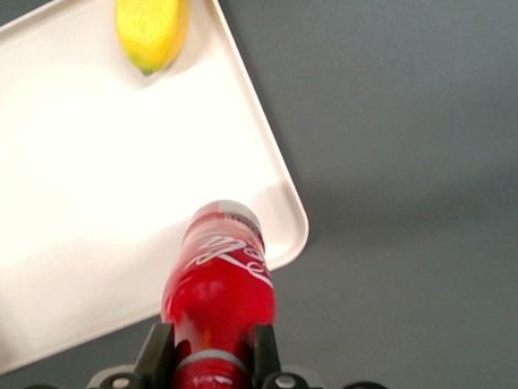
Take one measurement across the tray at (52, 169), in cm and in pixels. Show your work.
True span: about 26.9 cm
Edge pixels: (21, 17), (145, 318)
Span in the image = sqrt((145 - 21)^2 + (318 - 17)^2) = 326 px
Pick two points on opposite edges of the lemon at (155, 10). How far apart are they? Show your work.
True span: about 4.9 cm
Edge pixels: (116, 10), (187, 10)
Span in the image = 187 - 116 = 71 px
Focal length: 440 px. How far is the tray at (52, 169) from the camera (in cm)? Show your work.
Distance from the camera = focal length * true span / span in the image = 440 * 26.9 / 326 = 36.3 cm
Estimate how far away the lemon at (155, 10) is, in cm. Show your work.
Distance from the camera = focal length * true span / span in the image = 440 * 4.9 / 71 = 30.4 cm
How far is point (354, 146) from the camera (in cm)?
35.7
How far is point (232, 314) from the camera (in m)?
0.154
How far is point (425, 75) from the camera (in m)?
0.344
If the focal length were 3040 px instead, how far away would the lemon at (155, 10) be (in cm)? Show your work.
Distance from the camera = focal length * true span / span in the image = 3040 * 4.9 / 71 = 209.8 cm
